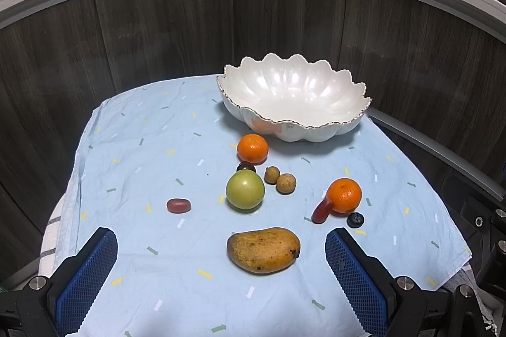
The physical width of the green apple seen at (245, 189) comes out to 4.7 centimetres.
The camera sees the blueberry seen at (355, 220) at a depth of 27.4 centimetres.
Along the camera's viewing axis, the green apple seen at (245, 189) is 29.2 centimetres out.
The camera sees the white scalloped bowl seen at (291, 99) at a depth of 50.6 centimetres.
